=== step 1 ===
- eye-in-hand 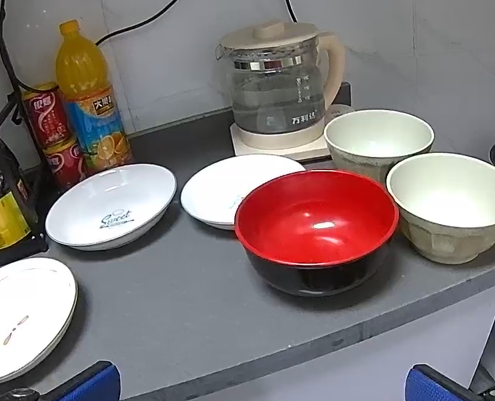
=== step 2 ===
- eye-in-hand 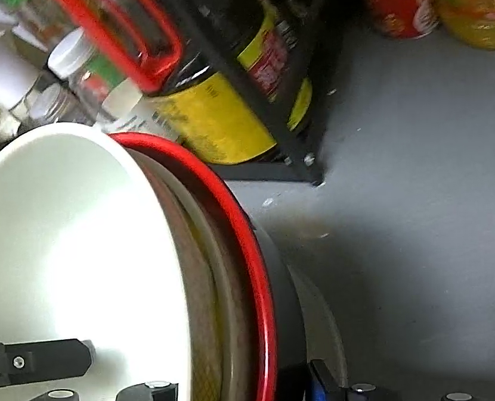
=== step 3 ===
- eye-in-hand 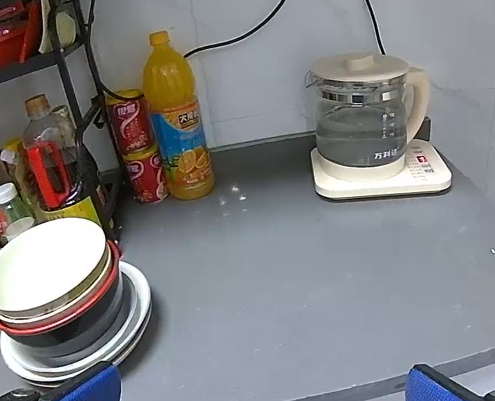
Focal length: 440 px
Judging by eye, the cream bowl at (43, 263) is 48.0 cm from the camera.
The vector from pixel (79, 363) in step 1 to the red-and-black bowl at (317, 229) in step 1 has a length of 30.3 cm.
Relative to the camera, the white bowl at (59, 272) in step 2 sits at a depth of 18.2 cm.
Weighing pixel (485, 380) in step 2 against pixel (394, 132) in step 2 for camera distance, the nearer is pixel (485, 380) in step 2.
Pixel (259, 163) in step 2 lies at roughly 30.2 cm from the camera.
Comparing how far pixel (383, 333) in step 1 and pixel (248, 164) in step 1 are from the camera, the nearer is pixel (383, 333) in step 1.
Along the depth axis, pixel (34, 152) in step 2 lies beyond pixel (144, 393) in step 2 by 6.2 cm.
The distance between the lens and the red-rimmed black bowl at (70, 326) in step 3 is 40.2 cm.
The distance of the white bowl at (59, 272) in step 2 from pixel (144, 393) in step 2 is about 11.2 cm.
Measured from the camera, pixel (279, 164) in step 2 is 29.4 cm away.
